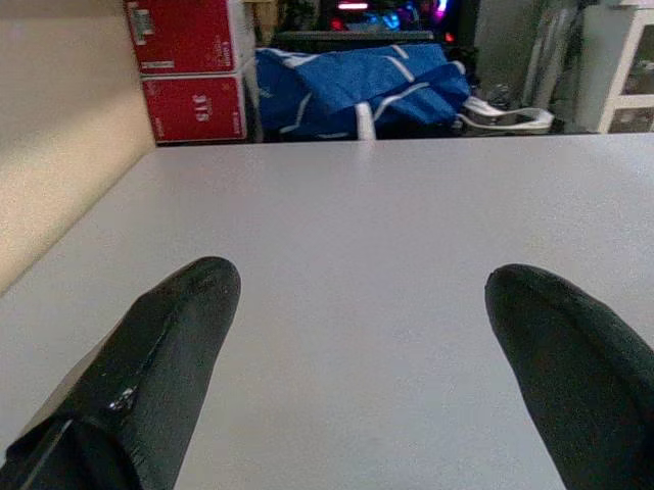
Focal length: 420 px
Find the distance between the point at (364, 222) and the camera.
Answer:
About 42.3 cm.
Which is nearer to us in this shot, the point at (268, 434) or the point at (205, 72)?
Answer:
The point at (268, 434).
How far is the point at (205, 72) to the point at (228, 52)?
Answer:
About 4.8 cm.
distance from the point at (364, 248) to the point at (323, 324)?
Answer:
About 11.1 cm.
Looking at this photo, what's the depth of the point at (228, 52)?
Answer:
About 64.7 cm.
